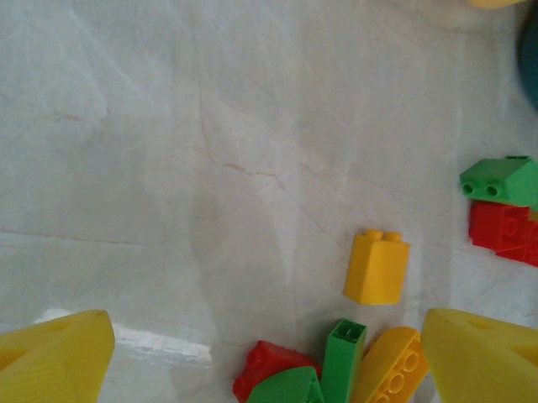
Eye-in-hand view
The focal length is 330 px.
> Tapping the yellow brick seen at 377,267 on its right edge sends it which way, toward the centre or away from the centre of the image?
Toward the centre.
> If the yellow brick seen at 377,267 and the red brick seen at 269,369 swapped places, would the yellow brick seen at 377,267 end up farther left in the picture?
Yes.
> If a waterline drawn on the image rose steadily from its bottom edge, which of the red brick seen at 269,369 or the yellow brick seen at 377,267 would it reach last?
The yellow brick.
